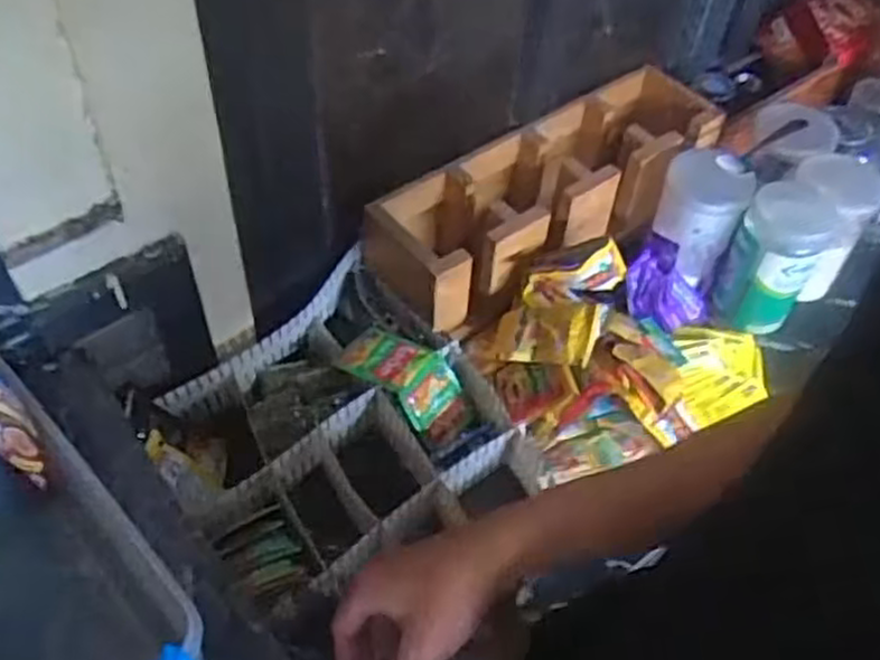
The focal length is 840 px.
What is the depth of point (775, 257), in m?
0.916
